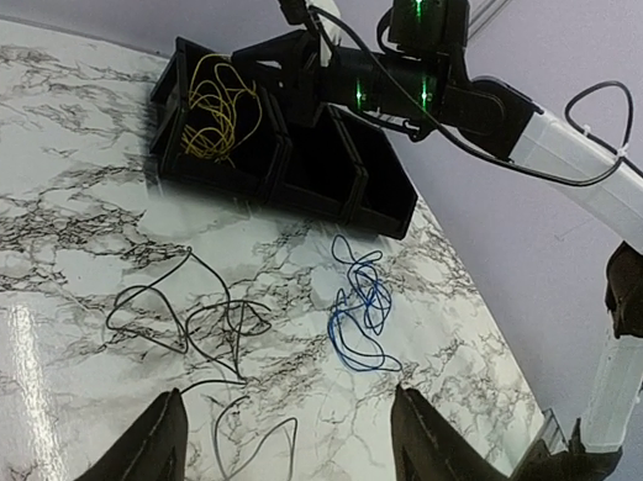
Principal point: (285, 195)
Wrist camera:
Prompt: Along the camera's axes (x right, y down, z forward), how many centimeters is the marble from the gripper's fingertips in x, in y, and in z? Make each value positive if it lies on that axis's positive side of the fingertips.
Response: (-20.9, -4.0, 19.7)

